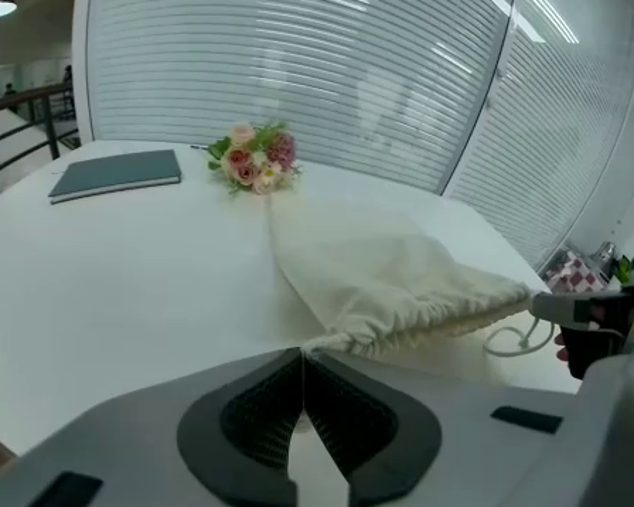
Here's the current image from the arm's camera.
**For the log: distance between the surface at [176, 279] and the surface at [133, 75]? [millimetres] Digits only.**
565

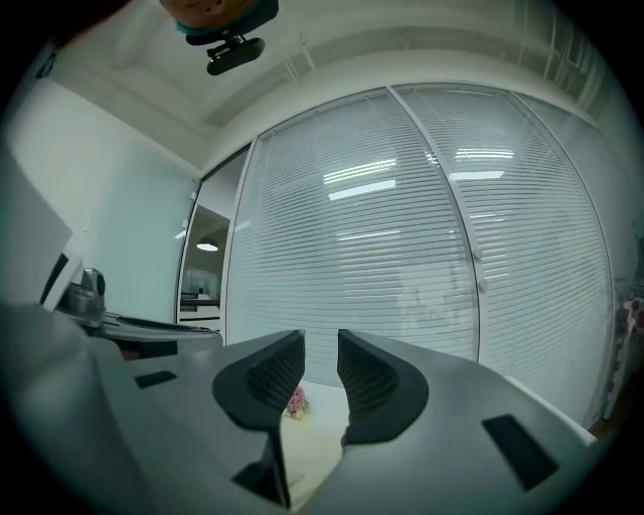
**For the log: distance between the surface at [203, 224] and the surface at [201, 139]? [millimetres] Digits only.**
1342

